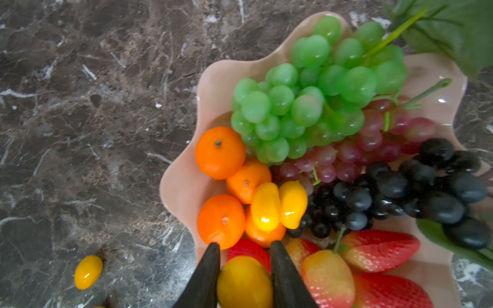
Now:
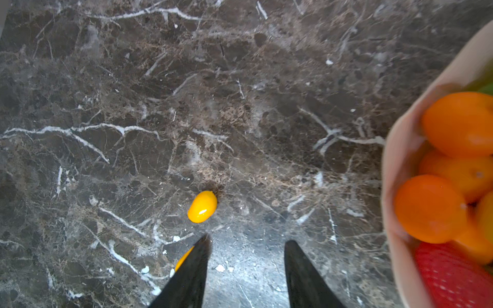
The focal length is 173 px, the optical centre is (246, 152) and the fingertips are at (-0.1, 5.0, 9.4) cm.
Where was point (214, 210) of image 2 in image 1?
[101, 269]
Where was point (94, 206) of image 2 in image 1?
out of view
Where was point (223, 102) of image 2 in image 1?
[81, 168]
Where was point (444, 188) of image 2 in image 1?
[214, 209]
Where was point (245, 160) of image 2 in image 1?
[117, 214]
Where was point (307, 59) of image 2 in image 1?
[140, 108]
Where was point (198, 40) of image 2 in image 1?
[41, 115]
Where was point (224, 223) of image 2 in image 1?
[116, 276]
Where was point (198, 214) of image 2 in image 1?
[84, 280]
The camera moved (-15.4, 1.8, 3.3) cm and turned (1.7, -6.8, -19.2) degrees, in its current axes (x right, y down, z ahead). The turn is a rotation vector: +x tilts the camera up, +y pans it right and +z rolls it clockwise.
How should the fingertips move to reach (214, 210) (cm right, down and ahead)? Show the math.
Same point in image 1: (101, 269)
Lens distortion: small
Without the rotation = (101, 269) rotated by (-1.7, 6.8, 19.2) degrees = (103, 218)
Parallax in x = 103 - 214 = -111 px
Pixels from centre = 103 - 246 = -143 px
Depth = (focal length × move right - pixels from centre × move ahead) / parallax = (173 × (-15.4) - (-143) × 3.3) / (-111) = (-2664.2 - (-471.9)) / (-111) = -2192.3 / (-111) = 19.8 cm
Right of the camera ≈ -3.6 cm
Down from the camera ≈ 6.2 cm
Offset = (right, down, depth) - fingertips = (-3.6, 6.2, 19.8) - (-0.1, 5.0, 9.4) = (-3.5, 1.2, 10.4) cm
Would the fingertips close on that exact spot? no
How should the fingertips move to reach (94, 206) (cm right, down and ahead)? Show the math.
Same point in image 1: out of view, so can't triangulate
Estimated depth ≈ 24.4 cm
Right of the camera ≈ -21.5 cm
Down from the camera ≈ 7.2 cm
Offset = (right, down, depth) - fingertips = (-21.5, 7.2, 24.4) - (-0.1, 5.0, 9.4) = (-21.4, 2.2, 15.0) cm
Would the fingertips close on that exact spot? no
